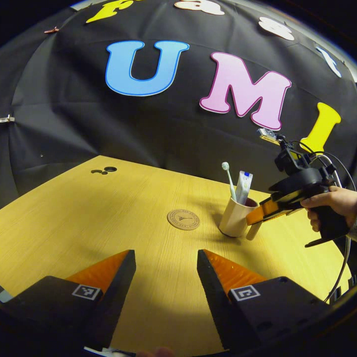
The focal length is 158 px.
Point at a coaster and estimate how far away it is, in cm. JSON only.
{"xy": [184, 218], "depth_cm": 40.3}
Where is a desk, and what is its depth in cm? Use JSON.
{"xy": [88, 218], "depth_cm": 32.7}
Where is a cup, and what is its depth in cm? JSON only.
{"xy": [235, 218], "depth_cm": 34.4}
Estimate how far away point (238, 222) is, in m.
0.343
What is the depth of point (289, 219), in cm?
49.0
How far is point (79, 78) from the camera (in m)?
0.475
